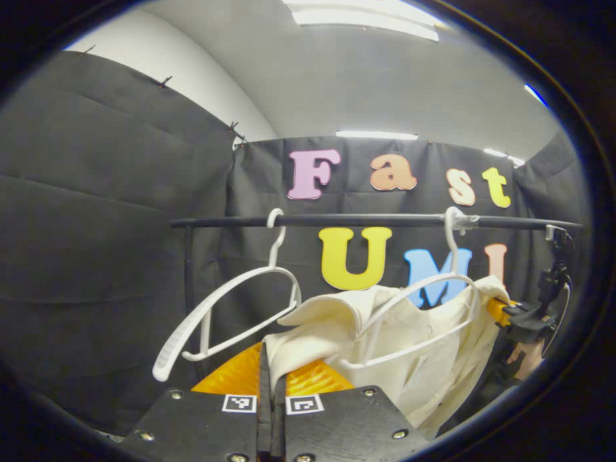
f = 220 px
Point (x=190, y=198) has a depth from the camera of 92 cm.
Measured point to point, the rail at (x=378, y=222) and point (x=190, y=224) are 35 cm apart.
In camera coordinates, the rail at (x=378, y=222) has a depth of 28 cm.
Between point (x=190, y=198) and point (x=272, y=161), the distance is 57 cm.
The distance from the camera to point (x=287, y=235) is 105 cm.
